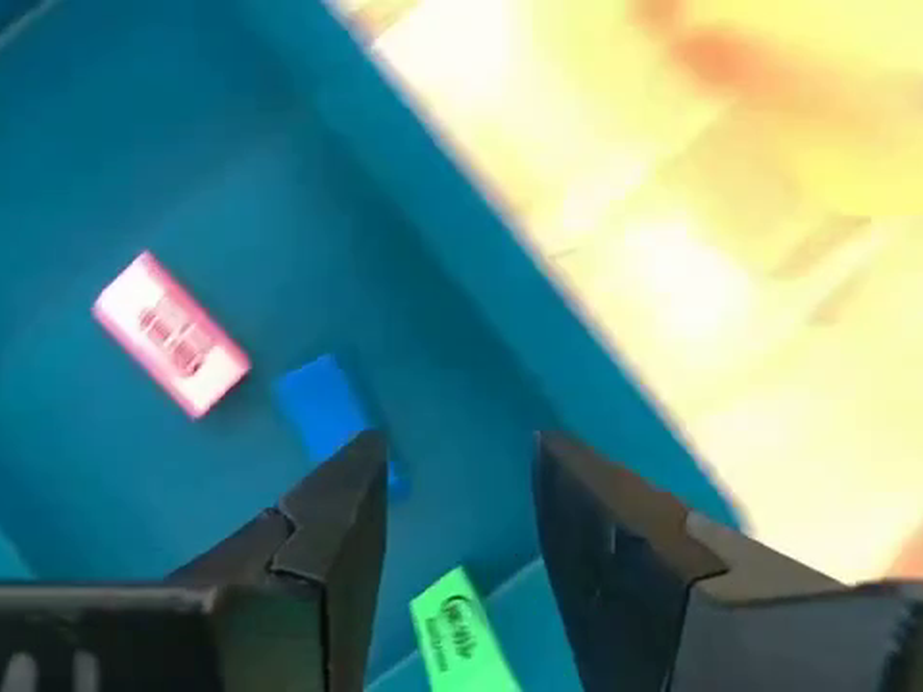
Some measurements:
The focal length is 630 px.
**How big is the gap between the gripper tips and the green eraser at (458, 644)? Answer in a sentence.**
Distance from the claw tips to the green eraser at (458, 644) is estimated at 81 mm.

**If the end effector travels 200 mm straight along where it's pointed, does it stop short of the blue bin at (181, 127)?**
No.

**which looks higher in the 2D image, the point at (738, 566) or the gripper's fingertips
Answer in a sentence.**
In the 2D image, the gripper's fingertips appear higher than the point at (738, 566).

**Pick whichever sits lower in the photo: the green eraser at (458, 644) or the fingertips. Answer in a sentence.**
The green eraser at (458, 644) is lower in the photo.

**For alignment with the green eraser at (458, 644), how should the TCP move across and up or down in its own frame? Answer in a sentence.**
To center the green eraser at (458, 644) on the tool axis, the gripper moves 2 mm to the right and 75 mm down.

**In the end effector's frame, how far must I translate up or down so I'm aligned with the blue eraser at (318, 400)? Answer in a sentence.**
The gripper's vertical error to the blue eraser at (318, 400), expressed in its own frame, is 23 mm down.

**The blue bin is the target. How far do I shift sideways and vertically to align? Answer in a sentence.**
Pointing the fingers straight at the blue bin calls for a shift of 84 mm to the left and 55 mm up.

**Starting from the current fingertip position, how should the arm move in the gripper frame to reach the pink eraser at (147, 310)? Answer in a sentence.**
The three-part move needed to put the fingertips on the pink eraser at (147, 310) is 91 mm to the left, 3 mm up and 84 mm forward.

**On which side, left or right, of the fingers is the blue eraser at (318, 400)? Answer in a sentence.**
Relative to the end effector, the blue eraser at (318, 400) falls on the left.

